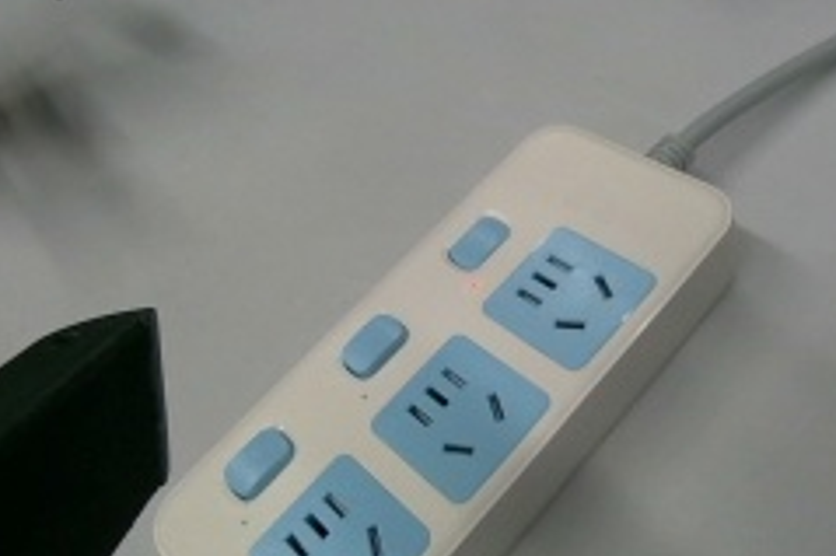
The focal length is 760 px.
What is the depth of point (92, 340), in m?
0.082
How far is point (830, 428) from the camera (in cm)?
18.8
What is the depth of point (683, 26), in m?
0.287
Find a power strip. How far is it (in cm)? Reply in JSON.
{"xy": [463, 396], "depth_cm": 18.9}
